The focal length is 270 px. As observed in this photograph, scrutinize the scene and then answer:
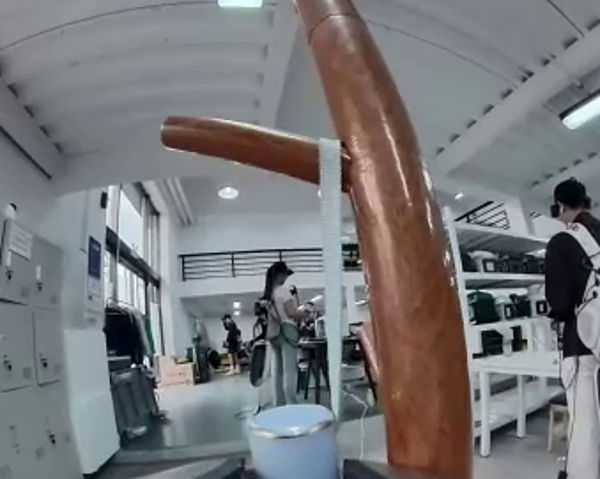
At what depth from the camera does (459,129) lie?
100.95 inches

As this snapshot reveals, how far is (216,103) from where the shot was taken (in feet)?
6.955

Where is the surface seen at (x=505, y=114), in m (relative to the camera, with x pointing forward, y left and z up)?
(2.124, -1.787, 1.244)

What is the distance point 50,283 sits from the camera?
1.321 m

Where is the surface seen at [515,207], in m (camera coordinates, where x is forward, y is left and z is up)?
(3.267, -2.936, 0.626)

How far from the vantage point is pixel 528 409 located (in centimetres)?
173.6

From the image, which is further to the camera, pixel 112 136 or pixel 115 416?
pixel 112 136

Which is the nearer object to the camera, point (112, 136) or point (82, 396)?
point (82, 396)

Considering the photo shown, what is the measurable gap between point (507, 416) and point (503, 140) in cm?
278.9

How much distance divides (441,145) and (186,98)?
247.3 centimetres

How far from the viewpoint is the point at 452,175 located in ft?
9.955

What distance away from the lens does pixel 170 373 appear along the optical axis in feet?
14.352

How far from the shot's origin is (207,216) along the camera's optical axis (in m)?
5.560

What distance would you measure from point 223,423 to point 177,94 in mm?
2941

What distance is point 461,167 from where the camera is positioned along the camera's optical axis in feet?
10.140

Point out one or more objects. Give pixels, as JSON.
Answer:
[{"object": "peg", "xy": [241, 142]}, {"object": "thin white strap", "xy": [331, 276]}]

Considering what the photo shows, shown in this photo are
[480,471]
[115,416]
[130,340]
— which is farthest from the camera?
[130,340]

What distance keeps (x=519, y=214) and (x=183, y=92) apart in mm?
4062
